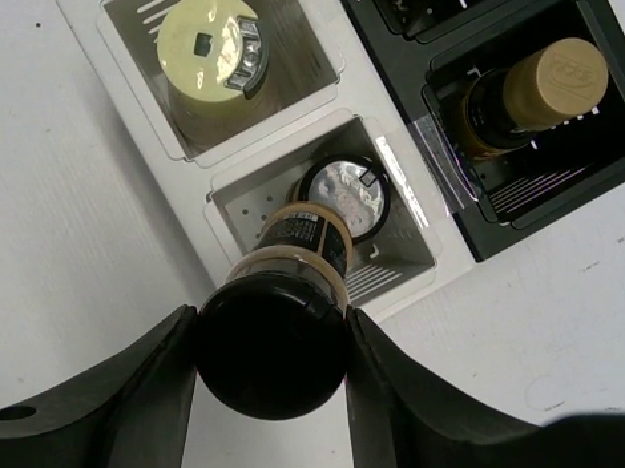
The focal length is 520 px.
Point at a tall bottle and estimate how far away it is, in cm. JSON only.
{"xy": [516, 101], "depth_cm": 19.8}
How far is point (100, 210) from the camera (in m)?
0.35
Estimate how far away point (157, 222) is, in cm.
35.1
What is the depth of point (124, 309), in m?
0.35
